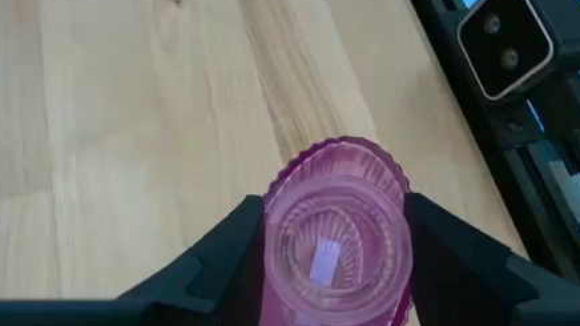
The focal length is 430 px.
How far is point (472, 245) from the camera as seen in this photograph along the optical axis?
0.08m

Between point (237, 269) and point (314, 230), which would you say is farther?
point (314, 230)

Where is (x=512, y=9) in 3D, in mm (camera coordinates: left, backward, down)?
(-92, -173, -63)

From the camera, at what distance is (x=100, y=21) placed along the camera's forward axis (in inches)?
7.33

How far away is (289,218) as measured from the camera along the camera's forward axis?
0.10 meters

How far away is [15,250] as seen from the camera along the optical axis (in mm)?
155

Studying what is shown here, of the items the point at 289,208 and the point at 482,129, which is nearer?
the point at 289,208

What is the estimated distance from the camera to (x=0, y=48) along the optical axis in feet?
0.58

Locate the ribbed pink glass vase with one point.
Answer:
(337,254)

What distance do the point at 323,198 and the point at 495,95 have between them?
0.12m

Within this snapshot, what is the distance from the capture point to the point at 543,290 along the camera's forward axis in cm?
6.2

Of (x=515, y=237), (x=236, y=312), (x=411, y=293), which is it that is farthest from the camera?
(x=515, y=237)

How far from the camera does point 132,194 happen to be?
0.17 meters

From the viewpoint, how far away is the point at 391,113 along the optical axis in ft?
0.62

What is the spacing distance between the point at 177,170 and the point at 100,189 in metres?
0.03

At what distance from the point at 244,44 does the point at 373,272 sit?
0.417 ft

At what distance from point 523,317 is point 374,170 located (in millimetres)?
58

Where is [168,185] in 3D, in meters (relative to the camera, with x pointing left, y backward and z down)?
(0.047, -0.168, 0.009)
